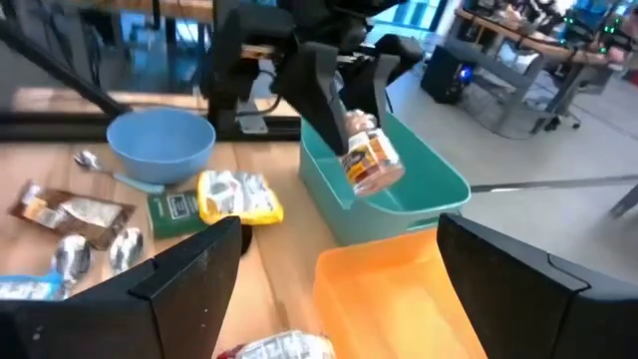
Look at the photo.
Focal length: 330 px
Considering the packet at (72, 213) and the small jar, the object farther from the gripper's fingertips is the packet.
In the image, the sideways direction toward the orange bin at (386, 299) for the gripper is right.
the on-screen vertical direction for getting the small jar to the orange bin at (386, 299) is down
toward the orange bin at (386, 299), the camera-relative depth direction for the small jar: farther
